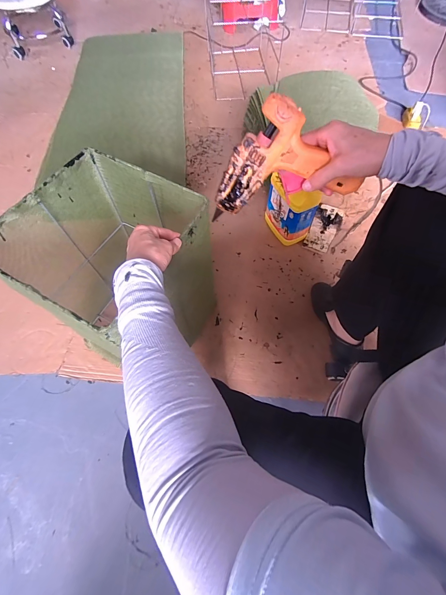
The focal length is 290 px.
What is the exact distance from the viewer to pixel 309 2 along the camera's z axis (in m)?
1.501

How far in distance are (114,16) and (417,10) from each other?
1680mm

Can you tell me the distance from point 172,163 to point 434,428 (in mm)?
1047

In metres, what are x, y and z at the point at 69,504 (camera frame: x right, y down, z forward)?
(-0.341, 0.461, 0.682)

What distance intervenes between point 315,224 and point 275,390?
0.524 meters

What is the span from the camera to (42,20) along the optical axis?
1508 millimetres

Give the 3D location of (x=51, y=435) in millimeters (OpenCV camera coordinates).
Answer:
(-416, 334, 734)

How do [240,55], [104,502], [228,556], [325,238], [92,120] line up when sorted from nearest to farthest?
[228,556]
[104,502]
[325,238]
[92,120]
[240,55]

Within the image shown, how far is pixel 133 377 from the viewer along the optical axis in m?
0.240

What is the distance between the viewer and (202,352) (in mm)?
780

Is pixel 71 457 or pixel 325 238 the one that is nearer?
pixel 71 457

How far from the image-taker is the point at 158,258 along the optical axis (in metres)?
0.350

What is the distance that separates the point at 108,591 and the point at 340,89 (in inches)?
56.32

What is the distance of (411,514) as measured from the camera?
17.4 centimetres

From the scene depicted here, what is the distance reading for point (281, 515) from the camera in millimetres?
148

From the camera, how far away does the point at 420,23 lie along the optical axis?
4.643 ft

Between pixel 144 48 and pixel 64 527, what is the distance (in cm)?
182.4

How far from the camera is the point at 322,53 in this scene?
1.350 metres

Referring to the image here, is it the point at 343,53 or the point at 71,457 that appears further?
the point at 343,53

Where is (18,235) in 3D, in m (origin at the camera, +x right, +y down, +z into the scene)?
(-0.358, -0.111, 0.512)

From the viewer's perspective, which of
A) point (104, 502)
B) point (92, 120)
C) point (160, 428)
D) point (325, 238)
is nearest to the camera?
point (160, 428)

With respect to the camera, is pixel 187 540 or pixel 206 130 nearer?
pixel 187 540

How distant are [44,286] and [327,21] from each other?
1938 millimetres
